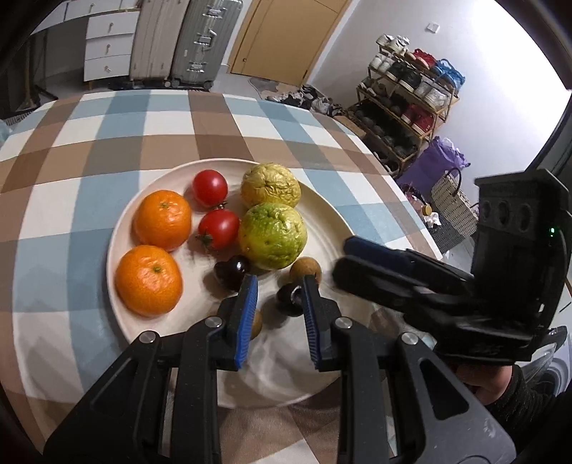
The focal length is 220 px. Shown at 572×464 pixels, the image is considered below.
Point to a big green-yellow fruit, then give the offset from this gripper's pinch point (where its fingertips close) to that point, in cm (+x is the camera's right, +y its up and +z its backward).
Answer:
(272, 236), offset (-0.4, 2.7, -0.5)

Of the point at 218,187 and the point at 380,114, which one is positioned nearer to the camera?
the point at 218,187

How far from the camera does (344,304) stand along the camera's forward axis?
17.1 centimetres

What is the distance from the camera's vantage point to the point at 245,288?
0.11 metres

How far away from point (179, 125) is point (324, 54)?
2500 mm

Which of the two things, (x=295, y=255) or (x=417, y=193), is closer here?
(x=295, y=255)

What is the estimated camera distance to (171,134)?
0.23m

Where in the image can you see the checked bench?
(89,171)

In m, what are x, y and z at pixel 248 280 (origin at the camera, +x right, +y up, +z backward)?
(-0.017, -0.030, -0.115)

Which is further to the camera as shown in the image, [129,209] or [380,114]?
[380,114]

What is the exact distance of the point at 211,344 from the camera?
7.0cm

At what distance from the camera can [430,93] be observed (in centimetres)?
98.2

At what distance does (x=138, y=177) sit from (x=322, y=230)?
18.6 cm

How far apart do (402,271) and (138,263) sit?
175 mm

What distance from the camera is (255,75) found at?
6.263 feet

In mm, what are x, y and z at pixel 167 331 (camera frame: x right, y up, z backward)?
(-70, -68, -112)

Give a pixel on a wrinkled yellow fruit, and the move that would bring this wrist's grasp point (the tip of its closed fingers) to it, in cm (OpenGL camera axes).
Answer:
[271, 185], offset (-0.7, 6.4, -3.8)

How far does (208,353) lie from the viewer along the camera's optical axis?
0.06 metres

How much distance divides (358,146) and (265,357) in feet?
1.43

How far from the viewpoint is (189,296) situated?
0.13 m
